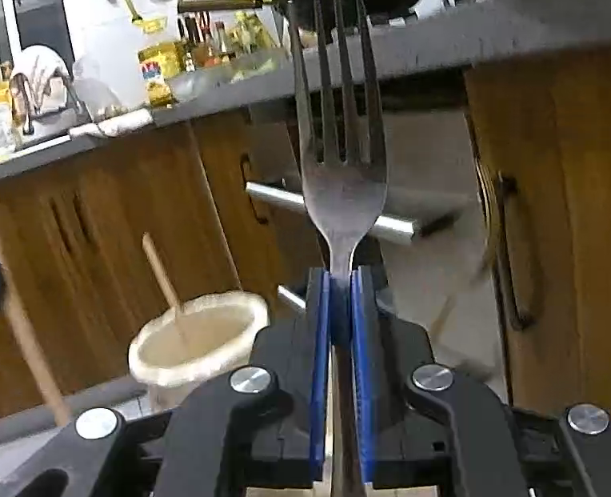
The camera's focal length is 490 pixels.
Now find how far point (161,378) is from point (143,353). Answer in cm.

4.0 centimeters

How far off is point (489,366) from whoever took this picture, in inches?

20.0 inches

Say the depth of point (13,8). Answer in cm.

157.1 centimeters

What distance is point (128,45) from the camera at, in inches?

62.8 inches

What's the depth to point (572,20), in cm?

23.7 centimeters

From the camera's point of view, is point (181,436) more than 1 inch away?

yes

